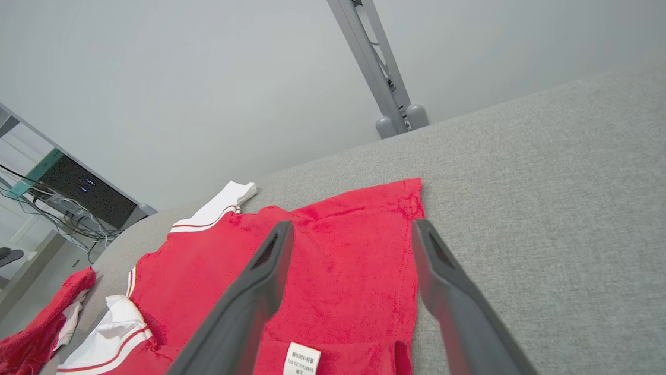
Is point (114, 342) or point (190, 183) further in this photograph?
point (190, 183)

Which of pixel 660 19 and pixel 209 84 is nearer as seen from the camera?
pixel 660 19

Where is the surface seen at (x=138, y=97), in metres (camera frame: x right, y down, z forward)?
(-0.487, -0.226, 0.761)

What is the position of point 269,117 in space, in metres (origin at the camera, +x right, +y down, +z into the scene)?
(-0.146, -0.161, 0.697)

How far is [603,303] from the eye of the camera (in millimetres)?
157

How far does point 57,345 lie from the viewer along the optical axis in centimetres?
41.0

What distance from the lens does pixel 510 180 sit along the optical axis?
0.256m

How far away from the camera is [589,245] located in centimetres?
18.6

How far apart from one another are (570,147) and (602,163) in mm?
30

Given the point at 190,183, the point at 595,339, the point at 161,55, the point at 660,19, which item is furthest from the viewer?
the point at 190,183

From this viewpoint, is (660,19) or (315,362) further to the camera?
(660,19)

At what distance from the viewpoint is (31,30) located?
0.703m

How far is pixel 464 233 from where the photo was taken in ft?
0.792

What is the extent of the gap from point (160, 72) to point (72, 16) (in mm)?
204

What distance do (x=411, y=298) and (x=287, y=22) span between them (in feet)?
1.723

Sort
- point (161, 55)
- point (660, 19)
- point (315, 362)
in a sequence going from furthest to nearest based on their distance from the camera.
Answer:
point (161, 55) → point (660, 19) → point (315, 362)

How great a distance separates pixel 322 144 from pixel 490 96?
36.7 cm

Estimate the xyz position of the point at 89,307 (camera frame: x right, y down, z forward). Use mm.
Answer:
(-377, 186, 453)

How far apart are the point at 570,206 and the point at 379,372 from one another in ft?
0.626

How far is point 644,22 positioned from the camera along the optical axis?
0.395 metres

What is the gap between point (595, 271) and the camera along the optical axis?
0.172 meters

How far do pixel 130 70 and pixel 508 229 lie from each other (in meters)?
0.839

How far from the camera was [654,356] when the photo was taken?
129mm
